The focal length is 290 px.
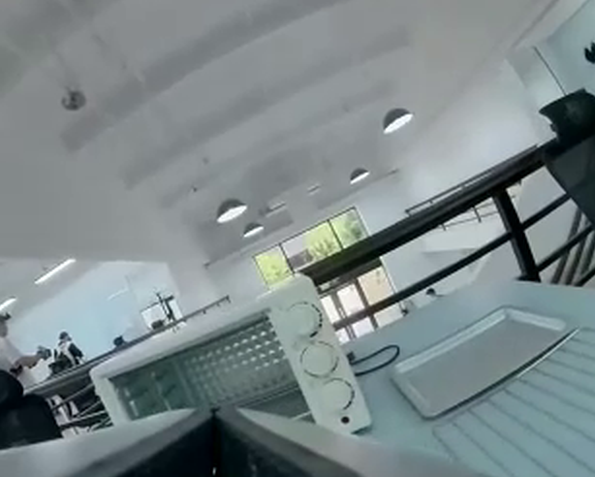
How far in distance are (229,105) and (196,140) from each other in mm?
699

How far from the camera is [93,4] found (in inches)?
64.40

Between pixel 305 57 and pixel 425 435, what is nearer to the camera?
pixel 425 435

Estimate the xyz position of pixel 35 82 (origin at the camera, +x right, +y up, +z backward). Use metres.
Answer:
(-2.244, 1.525, -1.824)

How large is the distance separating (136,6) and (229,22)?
1065mm

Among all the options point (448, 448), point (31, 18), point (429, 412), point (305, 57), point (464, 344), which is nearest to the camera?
point (448, 448)

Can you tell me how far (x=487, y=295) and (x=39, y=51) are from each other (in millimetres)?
3183

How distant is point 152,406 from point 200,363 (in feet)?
0.571

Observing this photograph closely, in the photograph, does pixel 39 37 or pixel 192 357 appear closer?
pixel 192 357

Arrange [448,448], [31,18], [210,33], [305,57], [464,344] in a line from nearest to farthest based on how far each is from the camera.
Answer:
[448,448] → [464,344] → [31,18] → [210,33] → [305,57]

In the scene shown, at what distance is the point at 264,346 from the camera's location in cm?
65.5

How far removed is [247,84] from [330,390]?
397.9 cm

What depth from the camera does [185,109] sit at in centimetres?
343.9

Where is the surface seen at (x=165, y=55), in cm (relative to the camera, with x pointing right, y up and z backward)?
(-127.1, 198.2, -263.1)

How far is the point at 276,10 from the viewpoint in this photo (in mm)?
2916

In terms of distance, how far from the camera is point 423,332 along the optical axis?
2.377 ft

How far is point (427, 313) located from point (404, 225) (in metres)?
0.329

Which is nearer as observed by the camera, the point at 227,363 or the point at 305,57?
the point at 227,363

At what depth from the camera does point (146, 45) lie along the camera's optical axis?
7.799 feet

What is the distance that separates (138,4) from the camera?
194.2 cm

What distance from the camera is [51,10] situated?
142.8cm

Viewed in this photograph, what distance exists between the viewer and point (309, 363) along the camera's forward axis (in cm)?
41.0

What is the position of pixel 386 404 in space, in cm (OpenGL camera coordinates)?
(17.0, -28.7, -48.5)
